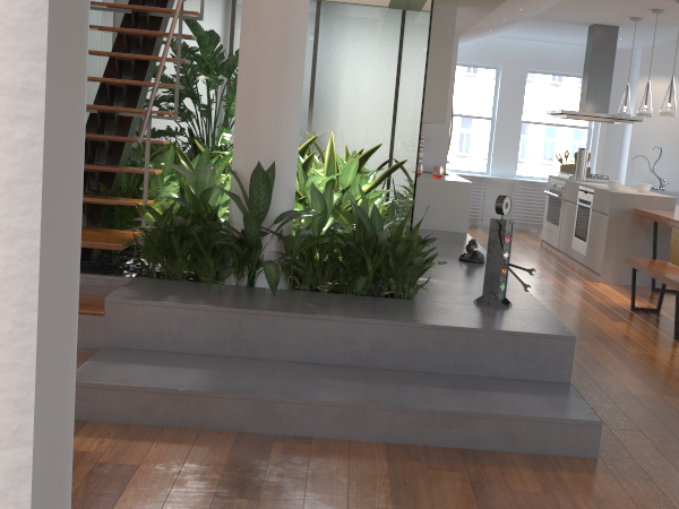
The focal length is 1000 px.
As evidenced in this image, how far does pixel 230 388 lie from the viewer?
13.0 ft

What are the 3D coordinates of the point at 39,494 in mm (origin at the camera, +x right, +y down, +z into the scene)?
(-332, 266, 1122)

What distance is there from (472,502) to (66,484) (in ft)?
7.93

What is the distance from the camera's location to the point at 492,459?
3.79m

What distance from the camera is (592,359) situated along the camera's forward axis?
18.8 feet

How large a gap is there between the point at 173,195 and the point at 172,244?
1.59 ft

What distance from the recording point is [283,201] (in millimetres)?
5064

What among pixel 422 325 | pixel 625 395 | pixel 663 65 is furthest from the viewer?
pixel 663 65

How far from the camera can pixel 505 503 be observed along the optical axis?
131 inches

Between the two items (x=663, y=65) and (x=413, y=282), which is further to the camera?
(x=663, y=65)

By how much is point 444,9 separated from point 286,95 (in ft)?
12.8

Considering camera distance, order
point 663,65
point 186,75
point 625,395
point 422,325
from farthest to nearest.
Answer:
1. point 663,65
2. point 186,75
3. point 625,395
4. point 422,325

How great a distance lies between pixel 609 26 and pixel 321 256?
23.1 ft

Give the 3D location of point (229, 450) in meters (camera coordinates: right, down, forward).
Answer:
(-0.40, 0.72, 3.68)

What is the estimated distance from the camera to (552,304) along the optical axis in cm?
756

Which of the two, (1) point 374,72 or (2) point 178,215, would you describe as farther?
(1) point 374,72

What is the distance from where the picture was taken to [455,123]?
45.2 ft

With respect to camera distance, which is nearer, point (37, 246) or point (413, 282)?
point (37, 246)

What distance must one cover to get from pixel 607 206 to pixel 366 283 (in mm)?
4717

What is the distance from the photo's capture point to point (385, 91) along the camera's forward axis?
30.3 ft

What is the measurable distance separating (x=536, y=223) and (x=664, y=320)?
257 inches

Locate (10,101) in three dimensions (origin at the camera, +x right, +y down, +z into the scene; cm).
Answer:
(-30, -14, 96)

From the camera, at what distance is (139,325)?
176 inches
